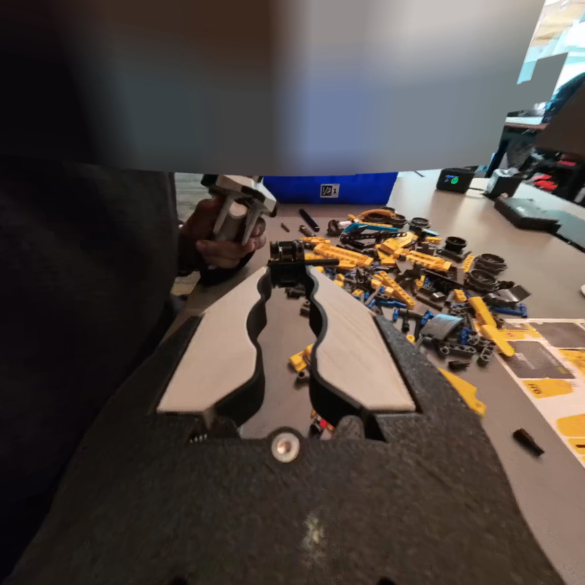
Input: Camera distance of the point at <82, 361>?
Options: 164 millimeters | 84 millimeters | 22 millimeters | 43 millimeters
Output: 164 millimeters
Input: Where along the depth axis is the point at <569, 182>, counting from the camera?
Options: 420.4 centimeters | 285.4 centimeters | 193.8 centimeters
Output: 193.8 centimeters
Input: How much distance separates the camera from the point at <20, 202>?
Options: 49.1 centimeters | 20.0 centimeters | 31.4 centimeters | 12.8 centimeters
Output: 12.8 centimeters
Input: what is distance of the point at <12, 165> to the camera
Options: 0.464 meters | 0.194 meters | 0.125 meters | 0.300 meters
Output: 0.125 meters
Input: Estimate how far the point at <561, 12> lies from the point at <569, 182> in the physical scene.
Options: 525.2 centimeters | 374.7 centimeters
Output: 525.2 centimeters
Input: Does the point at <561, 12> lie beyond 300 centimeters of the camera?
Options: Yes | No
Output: Yes
